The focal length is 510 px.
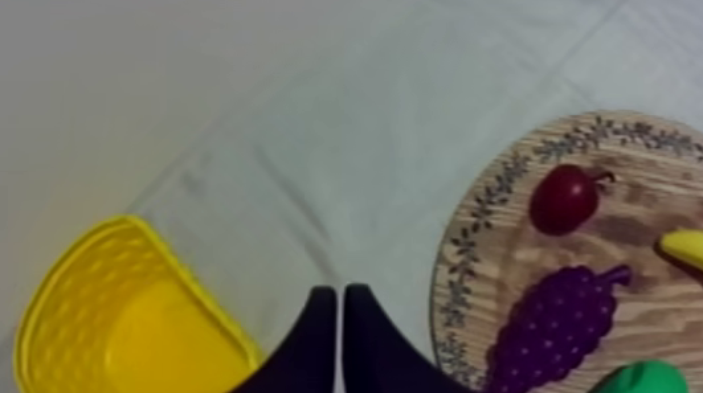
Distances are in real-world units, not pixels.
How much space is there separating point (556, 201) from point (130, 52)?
377mm

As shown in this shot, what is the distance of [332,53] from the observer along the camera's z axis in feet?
1.750

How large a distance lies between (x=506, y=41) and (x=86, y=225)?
0.480 meters

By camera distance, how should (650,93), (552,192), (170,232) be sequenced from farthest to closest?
(170,232) > (650,93) > (552,192)

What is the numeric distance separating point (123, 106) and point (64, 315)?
0.204 m

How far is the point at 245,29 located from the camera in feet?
1.547

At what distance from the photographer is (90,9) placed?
35.3 centimetres

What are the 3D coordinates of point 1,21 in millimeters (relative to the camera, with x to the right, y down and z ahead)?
(-262, -133, 304)

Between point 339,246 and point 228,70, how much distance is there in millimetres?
209

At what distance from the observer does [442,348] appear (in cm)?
38.8

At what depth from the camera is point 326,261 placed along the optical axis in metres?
0.452

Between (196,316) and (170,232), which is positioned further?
(170,232)

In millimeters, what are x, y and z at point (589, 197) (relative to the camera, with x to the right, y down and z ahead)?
(188, 1, 373)

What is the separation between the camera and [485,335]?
387 mm

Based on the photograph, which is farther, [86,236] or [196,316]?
[196,316]

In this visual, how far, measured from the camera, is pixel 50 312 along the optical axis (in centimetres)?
39.6

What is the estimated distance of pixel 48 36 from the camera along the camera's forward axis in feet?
1.118

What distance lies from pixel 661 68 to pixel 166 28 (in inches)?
18.72

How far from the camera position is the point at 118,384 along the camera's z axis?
17.54 inches

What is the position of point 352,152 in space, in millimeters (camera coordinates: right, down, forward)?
(1, -41, 484)

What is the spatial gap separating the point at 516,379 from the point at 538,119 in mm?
236

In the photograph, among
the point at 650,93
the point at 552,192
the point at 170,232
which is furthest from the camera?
the point at 170,232
